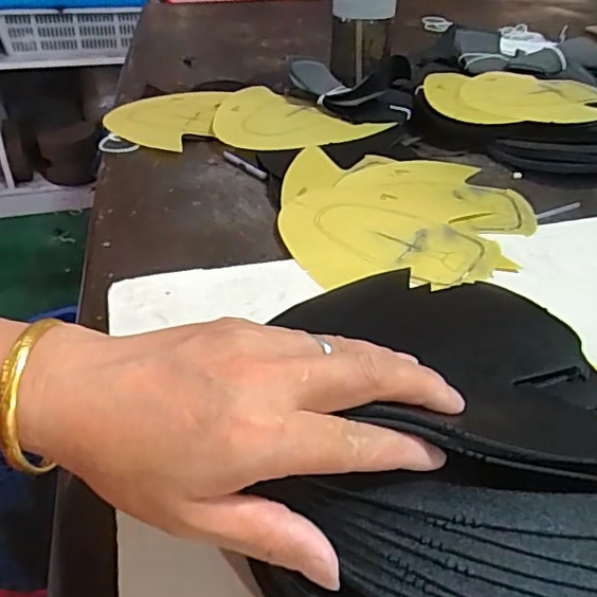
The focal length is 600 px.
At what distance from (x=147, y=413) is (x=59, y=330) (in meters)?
0.063

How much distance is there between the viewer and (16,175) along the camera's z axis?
1.815m

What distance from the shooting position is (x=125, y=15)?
1.643 metres

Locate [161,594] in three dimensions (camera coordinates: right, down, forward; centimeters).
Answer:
(-6.3, 13.7, 28.0)

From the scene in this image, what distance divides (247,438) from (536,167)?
541mm

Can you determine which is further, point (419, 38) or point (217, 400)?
point (419, 38)

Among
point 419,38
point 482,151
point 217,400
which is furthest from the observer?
point 419,38

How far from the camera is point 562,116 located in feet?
2.112

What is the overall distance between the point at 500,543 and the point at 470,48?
2.669 feet

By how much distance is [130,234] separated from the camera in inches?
21.21

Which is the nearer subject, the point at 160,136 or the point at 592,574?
the point at 592,574

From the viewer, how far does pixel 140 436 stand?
21.9 centimetres

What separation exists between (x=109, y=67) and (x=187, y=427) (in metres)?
1.734

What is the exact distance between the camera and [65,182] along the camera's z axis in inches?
73.39

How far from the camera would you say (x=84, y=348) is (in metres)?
0.245

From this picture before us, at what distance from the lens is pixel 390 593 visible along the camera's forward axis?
225mm

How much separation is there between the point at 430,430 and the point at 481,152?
50.3 centimetres

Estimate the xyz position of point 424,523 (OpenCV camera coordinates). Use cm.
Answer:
(5.0, 8.8, 23.7)

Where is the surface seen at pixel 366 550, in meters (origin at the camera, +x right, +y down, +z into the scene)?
(0.026, 0.097, 0.233)

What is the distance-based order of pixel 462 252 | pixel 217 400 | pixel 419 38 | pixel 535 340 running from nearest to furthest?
pixel 217 400 → pixel 535 340 → pixel 462 252 → pixel 419 38

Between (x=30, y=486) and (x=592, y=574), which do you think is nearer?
(x=592, y=574)

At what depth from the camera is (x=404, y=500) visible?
242 millimetres

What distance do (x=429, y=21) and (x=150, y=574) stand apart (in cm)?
110.0
